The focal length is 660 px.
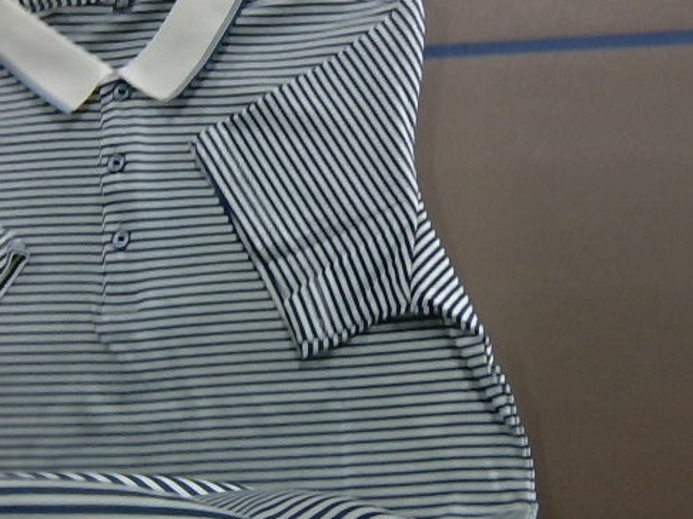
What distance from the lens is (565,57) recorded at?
1.436ft

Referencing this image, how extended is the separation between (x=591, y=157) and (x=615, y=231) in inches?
2.03

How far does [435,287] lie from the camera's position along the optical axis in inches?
15.41

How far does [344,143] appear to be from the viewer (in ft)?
1.362

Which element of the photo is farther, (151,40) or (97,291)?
(151,40)

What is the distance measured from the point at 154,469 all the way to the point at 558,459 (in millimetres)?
231

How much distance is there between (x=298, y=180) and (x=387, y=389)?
0.455 ft

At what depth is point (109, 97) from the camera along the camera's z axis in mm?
443

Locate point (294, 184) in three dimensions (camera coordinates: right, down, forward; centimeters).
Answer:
(-3.2, -4.6, 41.0)

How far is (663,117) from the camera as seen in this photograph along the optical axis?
1.384ft

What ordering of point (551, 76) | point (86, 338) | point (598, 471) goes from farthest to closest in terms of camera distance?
point (551, 76)
point (86, 338)
point (598, 471)

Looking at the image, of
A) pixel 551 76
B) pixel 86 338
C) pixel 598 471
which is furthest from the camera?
pixel 551 76

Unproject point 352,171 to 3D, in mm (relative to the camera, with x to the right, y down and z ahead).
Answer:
(4, -54, 409)

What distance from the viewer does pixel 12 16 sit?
0.448 m

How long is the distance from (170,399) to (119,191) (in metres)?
0.135

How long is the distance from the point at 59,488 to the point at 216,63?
287 mm

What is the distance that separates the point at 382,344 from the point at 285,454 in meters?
0.083

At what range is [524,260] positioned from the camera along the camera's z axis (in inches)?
15.97

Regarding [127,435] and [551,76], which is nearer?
[127,435]

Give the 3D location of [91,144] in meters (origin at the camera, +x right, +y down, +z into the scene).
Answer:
(-0.166, -0.075, 0.439)

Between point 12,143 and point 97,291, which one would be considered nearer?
point 97,291

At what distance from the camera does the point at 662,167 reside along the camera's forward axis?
41.4 centimetres

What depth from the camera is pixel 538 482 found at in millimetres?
374
